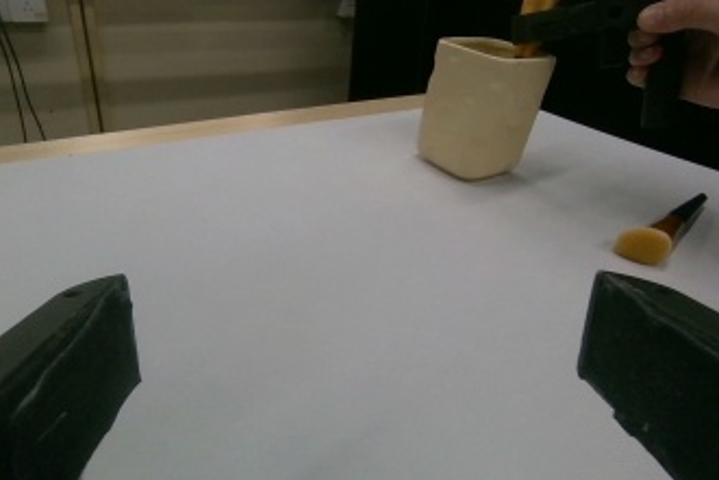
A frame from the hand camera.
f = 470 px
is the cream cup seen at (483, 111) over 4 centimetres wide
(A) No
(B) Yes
(B)
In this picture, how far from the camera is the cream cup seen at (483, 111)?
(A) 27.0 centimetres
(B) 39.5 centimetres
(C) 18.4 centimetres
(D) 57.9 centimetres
(B)
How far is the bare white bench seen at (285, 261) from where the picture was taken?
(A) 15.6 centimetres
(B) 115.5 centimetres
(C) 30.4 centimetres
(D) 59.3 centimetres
(C)
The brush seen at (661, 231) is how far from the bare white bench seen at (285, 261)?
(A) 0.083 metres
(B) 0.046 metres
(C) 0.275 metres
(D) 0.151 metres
(C)
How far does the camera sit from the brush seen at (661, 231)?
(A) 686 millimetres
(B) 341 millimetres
(B)
